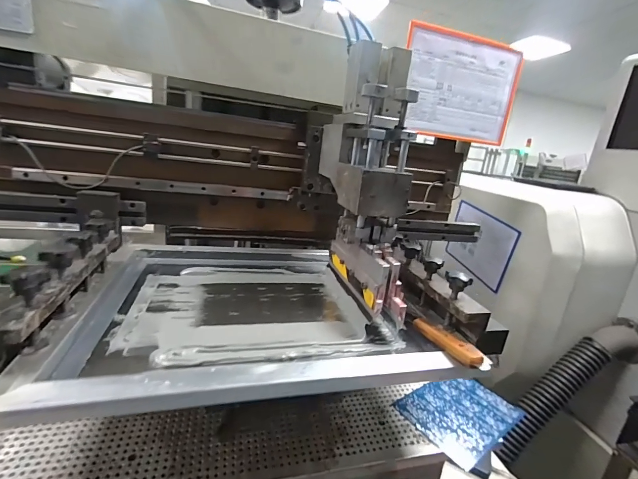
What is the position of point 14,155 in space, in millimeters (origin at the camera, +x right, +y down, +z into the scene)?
(-547, -152, 589)

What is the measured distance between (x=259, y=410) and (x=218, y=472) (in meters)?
0.101

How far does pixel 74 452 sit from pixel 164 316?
0.185 m

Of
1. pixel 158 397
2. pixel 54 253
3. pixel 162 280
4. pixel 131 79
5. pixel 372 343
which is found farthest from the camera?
pixel 131 79

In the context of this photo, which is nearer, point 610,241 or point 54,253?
point 54,253

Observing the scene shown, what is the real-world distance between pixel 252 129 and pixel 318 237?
0.290 metres

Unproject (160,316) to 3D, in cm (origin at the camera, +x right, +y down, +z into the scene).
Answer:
(-21.8, 10.6, 45.5)

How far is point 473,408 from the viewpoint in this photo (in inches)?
21.98

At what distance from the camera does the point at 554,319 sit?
0.890m

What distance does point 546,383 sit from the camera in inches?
34.50

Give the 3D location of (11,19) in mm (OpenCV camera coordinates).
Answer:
(-490, -352, 517)

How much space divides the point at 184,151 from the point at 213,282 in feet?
0.894

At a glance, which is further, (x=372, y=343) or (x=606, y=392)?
(x=606, y=392)

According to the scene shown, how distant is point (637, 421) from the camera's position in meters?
0.726

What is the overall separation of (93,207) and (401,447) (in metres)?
0.670

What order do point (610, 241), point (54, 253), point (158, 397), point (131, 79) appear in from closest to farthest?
point (158, 397) < point (54, 253) < point (610, 241) < point (131, 79)

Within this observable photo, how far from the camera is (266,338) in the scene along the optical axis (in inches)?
17.21

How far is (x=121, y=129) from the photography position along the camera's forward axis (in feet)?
2.042

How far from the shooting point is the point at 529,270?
932mm

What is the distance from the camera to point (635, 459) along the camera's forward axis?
71.7cm

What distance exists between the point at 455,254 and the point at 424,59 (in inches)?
30.48

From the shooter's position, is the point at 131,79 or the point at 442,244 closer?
the point at 131,79

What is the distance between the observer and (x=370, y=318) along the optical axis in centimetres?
45.7
